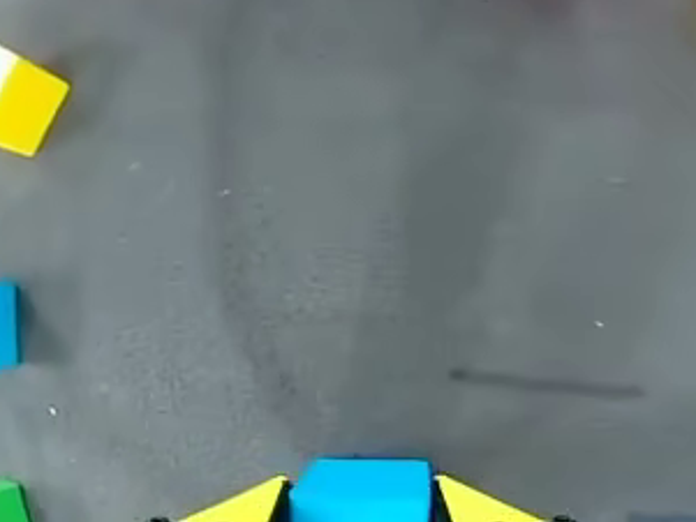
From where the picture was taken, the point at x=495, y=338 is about 11.7 cm away.
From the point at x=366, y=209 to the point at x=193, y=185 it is 5.2 cm.
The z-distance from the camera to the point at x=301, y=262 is 12.8 cm.
